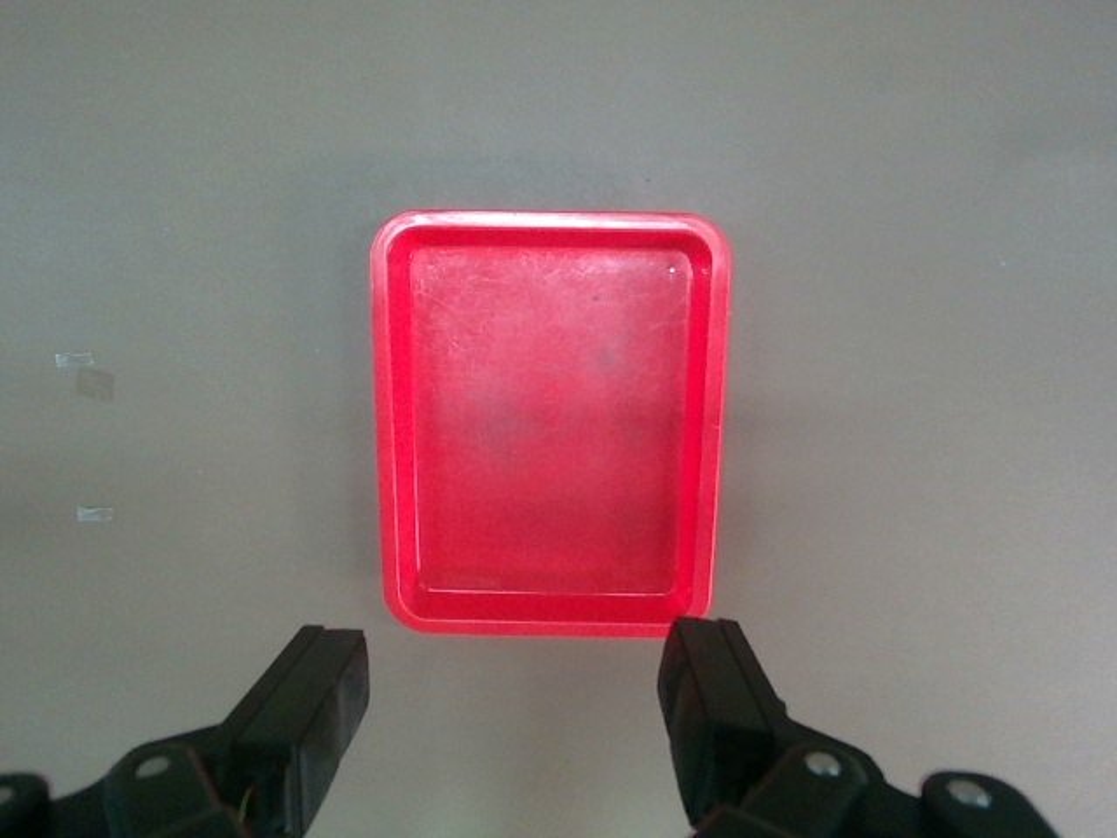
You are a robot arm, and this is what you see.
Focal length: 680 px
Query: Planning a pinch grasp on the red tray: how wide is it in mm? Digits only.
Result: 263
Query: i need the depth for the red tray
Use mm. Digits only.
Result: 532
